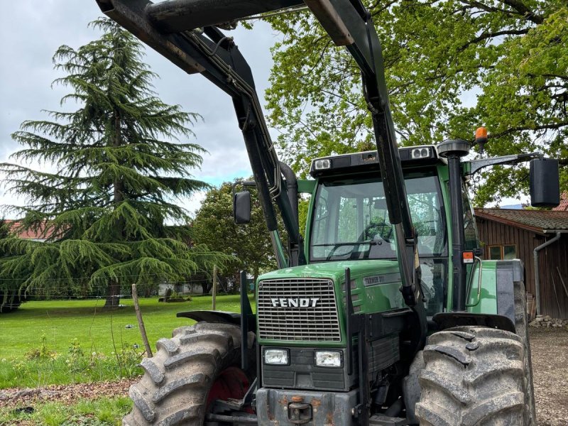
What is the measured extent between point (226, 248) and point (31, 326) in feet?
58.9

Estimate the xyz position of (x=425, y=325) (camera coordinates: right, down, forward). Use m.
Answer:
(1.11, 0.88, 4.65)

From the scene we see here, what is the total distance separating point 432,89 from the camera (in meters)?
16.4

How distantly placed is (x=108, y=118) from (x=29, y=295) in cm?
1122

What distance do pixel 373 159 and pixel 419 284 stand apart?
4.17ft

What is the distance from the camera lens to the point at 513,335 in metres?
4.12

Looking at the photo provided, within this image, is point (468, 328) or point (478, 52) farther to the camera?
point (478, 52)

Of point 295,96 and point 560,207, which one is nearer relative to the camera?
point 295,96

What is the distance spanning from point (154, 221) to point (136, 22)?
106ft

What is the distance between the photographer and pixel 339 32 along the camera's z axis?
3227 millimetres

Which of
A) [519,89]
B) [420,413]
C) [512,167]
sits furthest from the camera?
[512,167]

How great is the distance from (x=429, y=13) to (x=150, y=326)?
14453mm

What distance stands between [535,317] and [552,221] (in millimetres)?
4026

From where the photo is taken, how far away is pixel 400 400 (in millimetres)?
4504

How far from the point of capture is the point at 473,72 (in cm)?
1588

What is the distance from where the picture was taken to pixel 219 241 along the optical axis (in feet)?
134

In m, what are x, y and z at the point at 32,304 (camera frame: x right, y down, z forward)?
(-15.79, 5.72, 37.38)

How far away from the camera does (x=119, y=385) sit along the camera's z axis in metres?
8.59

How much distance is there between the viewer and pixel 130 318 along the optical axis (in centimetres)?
2423

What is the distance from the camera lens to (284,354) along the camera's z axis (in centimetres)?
411

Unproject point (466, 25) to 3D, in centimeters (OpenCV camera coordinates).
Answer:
(509, -522, 1658)

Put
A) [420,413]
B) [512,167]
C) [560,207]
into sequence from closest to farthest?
1. [420,413]
2. [512,167]
3. [560,207]

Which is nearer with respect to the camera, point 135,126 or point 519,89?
point 519,89
